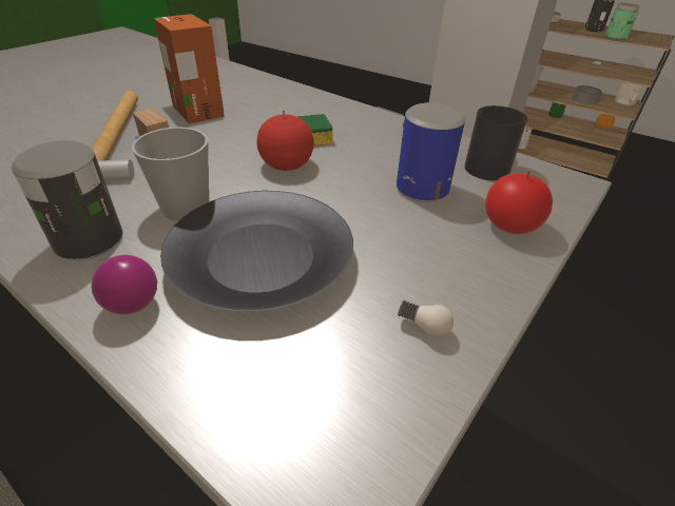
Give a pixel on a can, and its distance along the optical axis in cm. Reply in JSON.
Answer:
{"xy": [429, 151], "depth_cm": 54.0}

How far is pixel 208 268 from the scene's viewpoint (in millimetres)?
475

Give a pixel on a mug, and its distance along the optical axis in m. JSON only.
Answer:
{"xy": [495, 141], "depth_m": 0.602}

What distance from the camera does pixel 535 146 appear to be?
2357 millimetres

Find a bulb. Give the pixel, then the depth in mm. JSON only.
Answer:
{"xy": [428, 317], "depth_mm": 401}

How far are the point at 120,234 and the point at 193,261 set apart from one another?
4.19 inches

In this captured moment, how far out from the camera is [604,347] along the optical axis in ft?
4.994

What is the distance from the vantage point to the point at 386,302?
44.9cm

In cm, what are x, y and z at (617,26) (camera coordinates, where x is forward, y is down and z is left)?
(181.8, -93.5, -115.7)

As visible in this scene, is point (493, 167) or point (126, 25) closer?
point (493, 167)

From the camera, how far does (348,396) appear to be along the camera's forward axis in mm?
365

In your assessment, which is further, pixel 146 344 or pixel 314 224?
pixel 314 224

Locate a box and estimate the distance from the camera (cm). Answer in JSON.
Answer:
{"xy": [190, 66], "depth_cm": 70.7}

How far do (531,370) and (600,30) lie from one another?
1.534 meters

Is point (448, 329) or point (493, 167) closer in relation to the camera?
point (448, 329)

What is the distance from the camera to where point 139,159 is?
48.7 cm

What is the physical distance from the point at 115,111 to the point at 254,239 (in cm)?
41.1

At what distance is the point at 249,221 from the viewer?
537 mm

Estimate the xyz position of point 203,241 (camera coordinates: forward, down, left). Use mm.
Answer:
(502, -13, 153)

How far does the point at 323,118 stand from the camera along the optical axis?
0.721 metres

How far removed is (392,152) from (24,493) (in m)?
1.244
